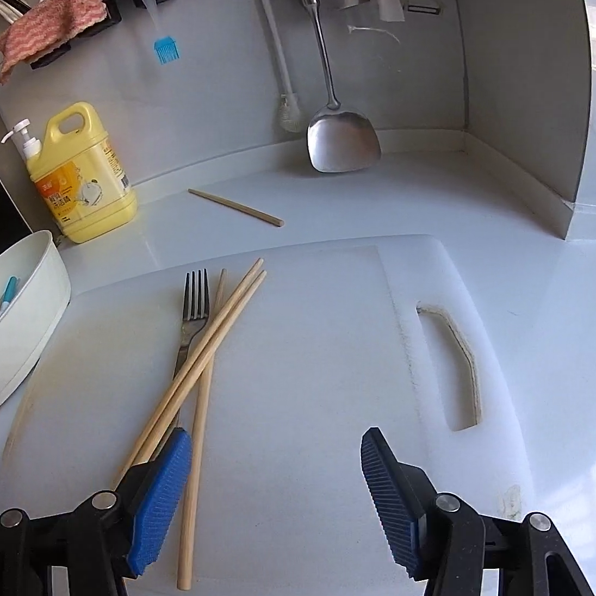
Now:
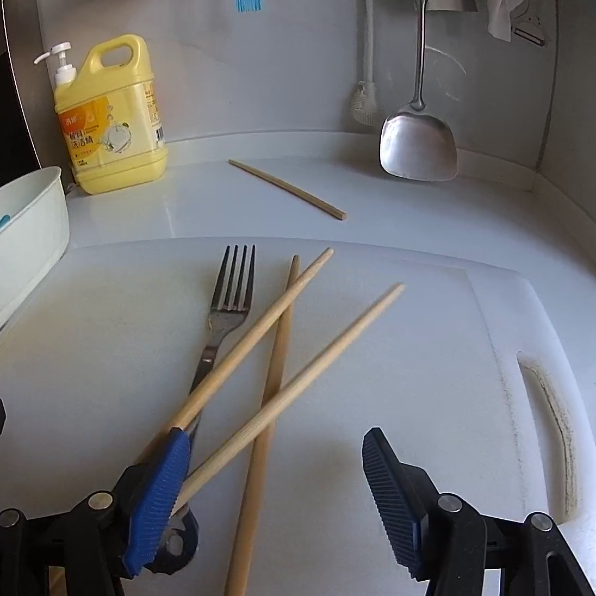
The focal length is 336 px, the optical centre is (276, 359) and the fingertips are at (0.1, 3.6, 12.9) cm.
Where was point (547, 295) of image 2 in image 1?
[466, 247]
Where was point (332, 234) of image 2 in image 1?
[270, 241]
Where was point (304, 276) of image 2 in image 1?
[243, 283]
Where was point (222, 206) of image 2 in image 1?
[186, 235]
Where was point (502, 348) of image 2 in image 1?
[402, 302]
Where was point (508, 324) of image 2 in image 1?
[410, 281]
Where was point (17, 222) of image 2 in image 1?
[30, 282]
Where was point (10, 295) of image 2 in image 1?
[36, 340]
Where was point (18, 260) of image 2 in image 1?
[36, 312]
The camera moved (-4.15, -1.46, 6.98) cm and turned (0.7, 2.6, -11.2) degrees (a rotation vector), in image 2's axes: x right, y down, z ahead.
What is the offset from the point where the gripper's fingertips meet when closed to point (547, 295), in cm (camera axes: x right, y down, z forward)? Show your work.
In image 1: (466, 247)
Lens distortion: too large to triangulate
Depth ≈ 20.0 cm
Right of the camera ≈ 21.8 cm
Down from the camera ≈ -5.2 cm
Offset = (right, down, depth) - fingertips = (21.8, -5.2, 20.0) - (0.1, 3.6, 12.9) = (21.7, -8.8, 7.1) cm
Between the fingers? no
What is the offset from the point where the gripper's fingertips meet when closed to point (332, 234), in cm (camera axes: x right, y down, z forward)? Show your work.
In image 1: (270, 241)
Lens distortion: small
Without the rotation = (270, 241) rotated by (-0.7, -2.6, 11.2) degrees = (277, 245)
Parallax in x = 277 - 332 = -55 px
Pixels from centre = 277 - 276 = 1 px
Depth = (focal length × move right - pixels from centre × move ahead) / parallax = (336 × (-4.15) - 1 × 6.98) / (-55) = (-1394.4 - 6.98) / (-55) = -1401.38 / (-55) = 25.5 cm
Right of the camera ≈ 4.5 cm
Down from the camera ≈ -10.1 cm
Offset = (right, down, depth) - fingertips = (4.5, -10.1, 25.5) - (0.1, 3.6, 12.9) = (4.4, -13.7, 12.6) cm
Between the fingers? no
